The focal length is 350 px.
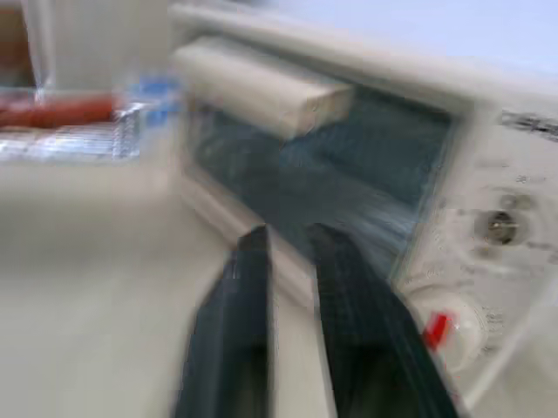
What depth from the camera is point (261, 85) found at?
0.206 metres

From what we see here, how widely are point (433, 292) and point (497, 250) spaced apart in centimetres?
4.1

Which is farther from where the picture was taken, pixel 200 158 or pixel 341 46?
pixel 200 158

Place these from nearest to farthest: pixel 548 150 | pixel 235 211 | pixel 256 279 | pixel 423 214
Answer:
pixel 256 279 → pixel 548 150 → pixel 423 214 → pixel 235 211

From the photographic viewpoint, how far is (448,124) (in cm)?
16.7

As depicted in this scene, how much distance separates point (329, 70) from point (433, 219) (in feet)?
0.335

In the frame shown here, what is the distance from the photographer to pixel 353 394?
6.4cm

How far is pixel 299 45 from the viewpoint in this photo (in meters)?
0.203

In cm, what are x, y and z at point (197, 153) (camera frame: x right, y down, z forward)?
(-8.1, -5.8, 35.9)

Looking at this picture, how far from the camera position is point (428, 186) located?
0.185 metres

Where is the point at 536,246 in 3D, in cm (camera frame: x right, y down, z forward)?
(11.4, 1.6, 14.8)

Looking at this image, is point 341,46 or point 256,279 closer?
point 256,279

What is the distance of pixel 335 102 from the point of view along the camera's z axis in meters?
0.197

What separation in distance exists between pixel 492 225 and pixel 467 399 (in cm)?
10.7

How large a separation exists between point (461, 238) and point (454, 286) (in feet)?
0.087

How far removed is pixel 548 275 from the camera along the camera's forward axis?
148 mm

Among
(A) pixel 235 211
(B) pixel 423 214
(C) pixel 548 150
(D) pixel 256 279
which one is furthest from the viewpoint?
(A) pixel 235 211

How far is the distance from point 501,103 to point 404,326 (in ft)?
0.415

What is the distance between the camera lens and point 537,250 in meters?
0.148

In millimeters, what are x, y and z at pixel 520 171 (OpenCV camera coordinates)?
(104, -16, 144)

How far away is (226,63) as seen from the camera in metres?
0.231

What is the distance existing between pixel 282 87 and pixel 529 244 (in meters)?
0.147

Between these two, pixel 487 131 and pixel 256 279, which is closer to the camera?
pixel 256 279
